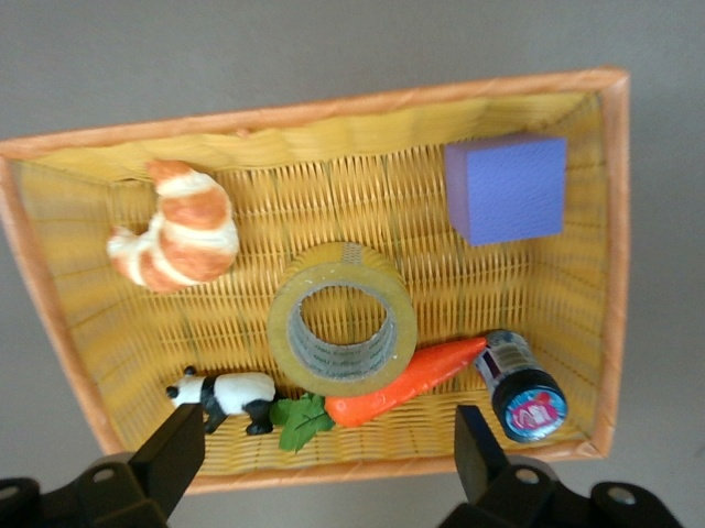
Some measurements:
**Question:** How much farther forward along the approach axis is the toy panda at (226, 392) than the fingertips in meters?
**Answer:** ~0.180 meters

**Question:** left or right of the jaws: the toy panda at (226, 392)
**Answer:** Left

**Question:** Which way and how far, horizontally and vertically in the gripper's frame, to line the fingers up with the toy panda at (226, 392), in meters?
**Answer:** Left 0.096 meters / down 0.055 meters

